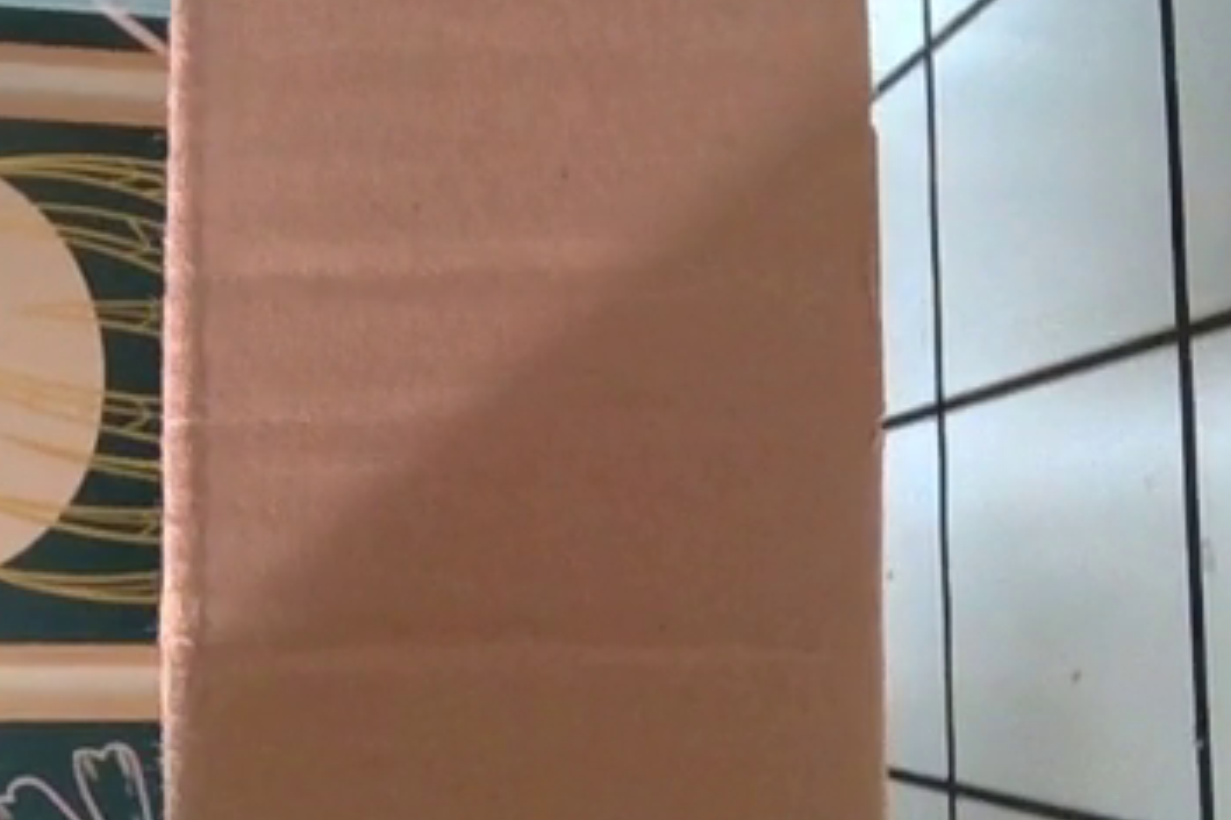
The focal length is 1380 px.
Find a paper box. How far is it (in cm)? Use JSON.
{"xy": [524, 246], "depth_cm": 7.9}
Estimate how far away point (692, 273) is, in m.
0.079
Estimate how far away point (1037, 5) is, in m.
0.325
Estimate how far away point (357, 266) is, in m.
0.079
